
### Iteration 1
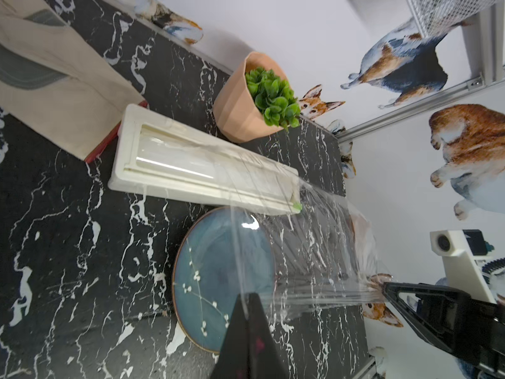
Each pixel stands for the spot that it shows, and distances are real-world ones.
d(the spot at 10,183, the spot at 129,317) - 7.9 inches

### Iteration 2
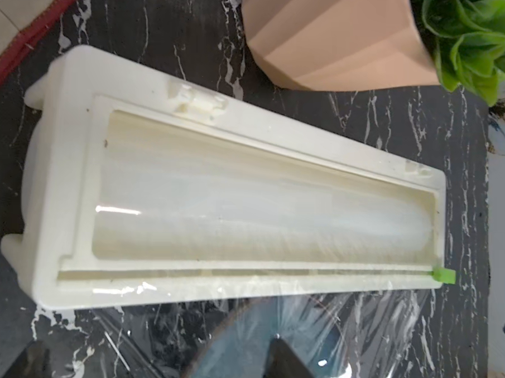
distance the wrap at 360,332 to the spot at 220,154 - 12.3 inches
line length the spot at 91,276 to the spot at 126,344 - 4.5 inches
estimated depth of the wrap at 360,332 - 16.9 inches
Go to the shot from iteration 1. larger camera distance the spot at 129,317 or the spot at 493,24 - The spot at 493,24
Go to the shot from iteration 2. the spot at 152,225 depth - 6.0 inches
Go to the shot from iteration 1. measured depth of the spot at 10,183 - 8.9 inches
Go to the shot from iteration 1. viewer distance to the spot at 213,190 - 12.5 inches
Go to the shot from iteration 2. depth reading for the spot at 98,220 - 5.2 inches
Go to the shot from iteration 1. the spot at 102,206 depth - 11.0 inches
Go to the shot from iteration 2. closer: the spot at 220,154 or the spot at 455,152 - The spot at 220,154
